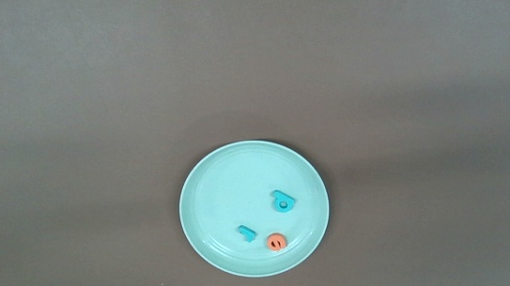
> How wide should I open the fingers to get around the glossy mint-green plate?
19.7 cm
